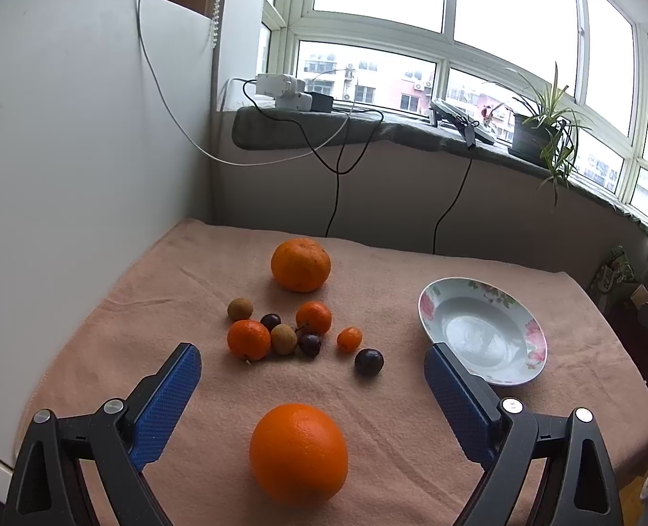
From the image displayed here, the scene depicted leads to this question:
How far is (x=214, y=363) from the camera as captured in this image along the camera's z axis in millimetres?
244

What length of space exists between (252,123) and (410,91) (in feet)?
3.182

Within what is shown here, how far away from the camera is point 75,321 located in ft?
0.726

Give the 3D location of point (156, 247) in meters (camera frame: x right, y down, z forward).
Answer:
(-0.252, -0.024, 0.384)

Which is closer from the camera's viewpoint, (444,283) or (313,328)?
(313,328)

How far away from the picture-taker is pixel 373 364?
9.89 inches

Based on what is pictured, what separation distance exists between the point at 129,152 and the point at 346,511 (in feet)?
1.402

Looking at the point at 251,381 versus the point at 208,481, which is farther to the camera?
the point at 251,381

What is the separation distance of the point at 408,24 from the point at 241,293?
4.273ft

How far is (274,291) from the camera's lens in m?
0.348

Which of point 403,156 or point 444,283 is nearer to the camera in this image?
point 444,283

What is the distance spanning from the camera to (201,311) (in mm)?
301

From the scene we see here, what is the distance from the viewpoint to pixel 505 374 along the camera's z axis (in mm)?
247

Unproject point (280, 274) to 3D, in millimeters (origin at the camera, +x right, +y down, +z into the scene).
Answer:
(-50, 13, 337)

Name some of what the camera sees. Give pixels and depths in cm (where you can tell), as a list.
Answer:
- big orange [298,452]: 13.8 cm
- white panel [59,186]
- pink towel [389,422]: 21.4 cm
- empty floral plate [482,330]: 31.7 cm
- large tangerine [301,264]: 33.1 cm

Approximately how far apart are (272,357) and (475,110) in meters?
1.389

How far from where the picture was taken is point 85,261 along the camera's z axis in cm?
23.6

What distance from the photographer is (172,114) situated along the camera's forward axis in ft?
1.137
